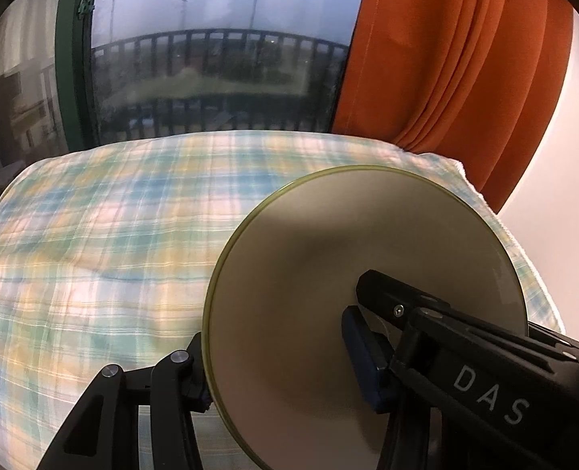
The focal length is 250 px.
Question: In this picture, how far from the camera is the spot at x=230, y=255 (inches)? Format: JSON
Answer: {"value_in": 3.1}

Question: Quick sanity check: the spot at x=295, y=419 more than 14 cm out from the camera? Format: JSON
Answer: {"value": false}

